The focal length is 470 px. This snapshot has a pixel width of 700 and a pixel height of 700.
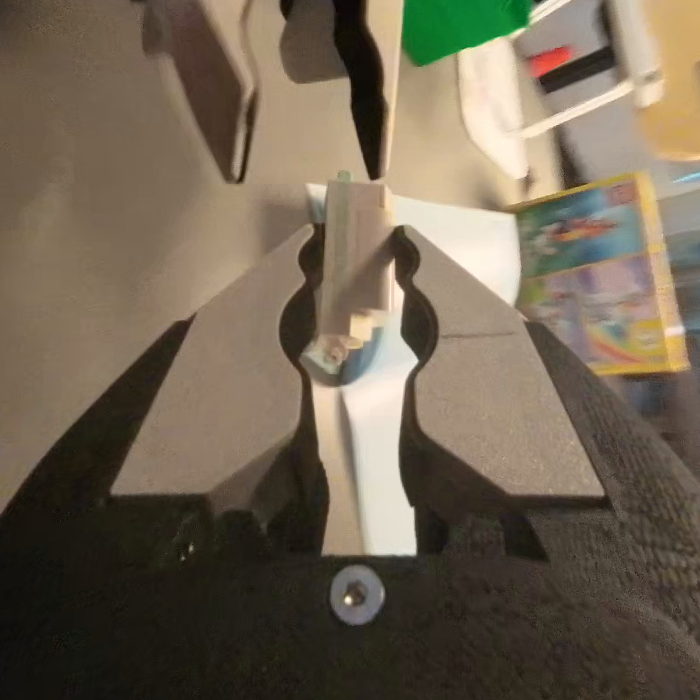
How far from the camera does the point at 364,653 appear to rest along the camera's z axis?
0.171 ft

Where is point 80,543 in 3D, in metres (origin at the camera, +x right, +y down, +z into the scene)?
(-0.034, 0.023, 0.065)

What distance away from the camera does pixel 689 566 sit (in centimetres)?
6.1

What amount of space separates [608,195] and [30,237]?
1.576 feet

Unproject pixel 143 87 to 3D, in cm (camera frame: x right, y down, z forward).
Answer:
(-9.2, -11.9, 19.2)

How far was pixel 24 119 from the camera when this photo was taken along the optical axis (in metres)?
0.158

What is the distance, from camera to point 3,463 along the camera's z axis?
0.156 meters

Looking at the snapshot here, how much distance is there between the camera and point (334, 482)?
10.69 inches

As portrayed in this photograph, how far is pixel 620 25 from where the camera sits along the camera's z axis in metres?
0.413

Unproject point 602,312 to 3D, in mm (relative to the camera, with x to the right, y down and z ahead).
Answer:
(246, -42, 446)

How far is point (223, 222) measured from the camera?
0.730ft

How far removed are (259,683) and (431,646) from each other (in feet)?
0.055

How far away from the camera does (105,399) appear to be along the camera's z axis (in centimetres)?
8.2

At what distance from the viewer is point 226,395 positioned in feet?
0.268
